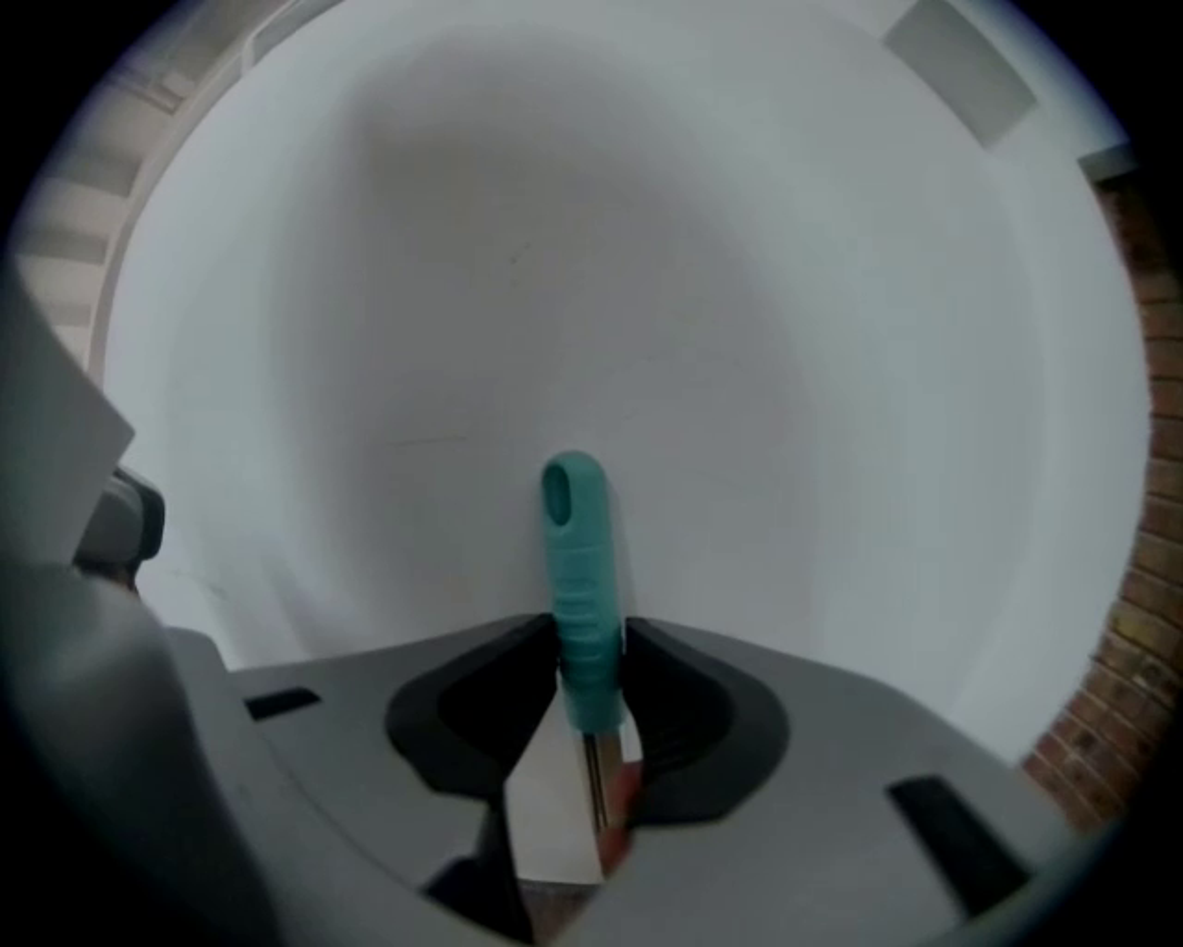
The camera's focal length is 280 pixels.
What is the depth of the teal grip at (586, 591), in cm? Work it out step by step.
Physical span ≈ 2.3 cm
Endpoints: (551, 595), (616, 589)
Span in pixels = √((616 − 551)² + (595 − 589)²) = 65 px
Depth = focal length × physical span / span in pixels = 280 × 2.3 / 65 = 9.9 cm
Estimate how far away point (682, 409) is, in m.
0.099
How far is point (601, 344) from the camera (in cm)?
9.6
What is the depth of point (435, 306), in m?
0.093
